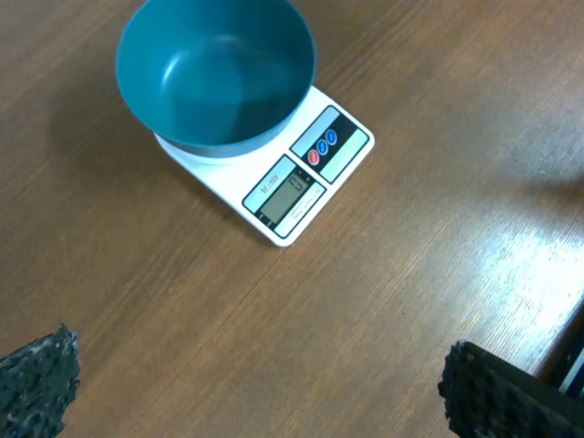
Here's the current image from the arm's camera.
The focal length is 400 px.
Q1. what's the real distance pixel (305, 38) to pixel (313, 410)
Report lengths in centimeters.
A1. 32.8 cm

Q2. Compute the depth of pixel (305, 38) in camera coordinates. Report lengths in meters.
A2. 0.341 m

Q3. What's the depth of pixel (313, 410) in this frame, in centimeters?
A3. 35.5 cm

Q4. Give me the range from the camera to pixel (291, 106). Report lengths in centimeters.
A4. 36.2 cm

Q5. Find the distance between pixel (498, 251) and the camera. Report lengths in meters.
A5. 0.406 m

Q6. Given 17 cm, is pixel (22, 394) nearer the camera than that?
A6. yes

